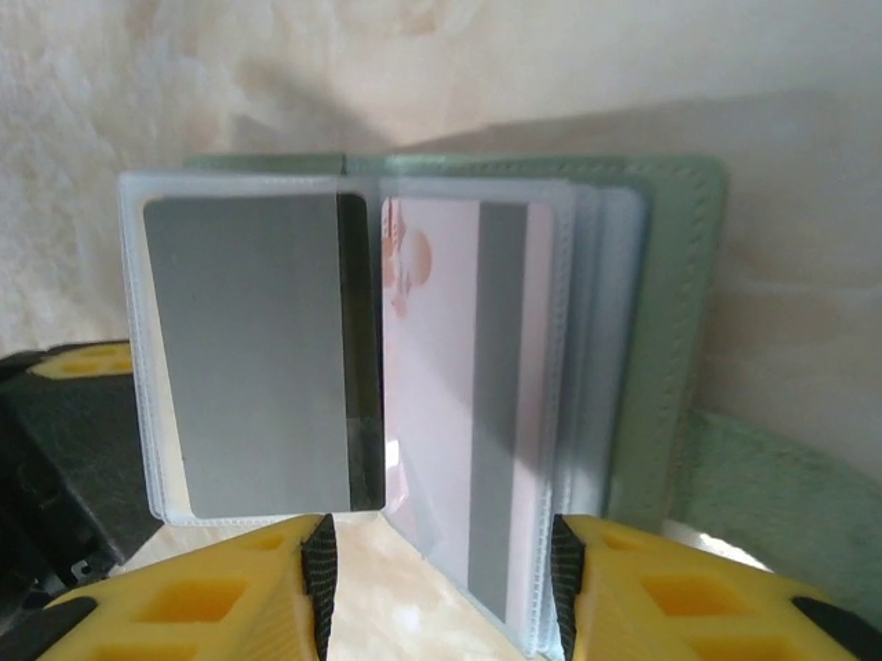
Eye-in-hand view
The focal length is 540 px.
(1) Going straight to the white credit card at (441, 386) from the grey credit card at (248, 358), does the wrist move toward the image's left or right side?
A. right
B. left
Solution: A.
(2) If I put my fingers on the left side of the white credit card at (441, 386), from the camera's view, are they between the white credit card at (441, 386) and the grey credit card at (248, 358)?
A. yes
B. no
Solution: A.
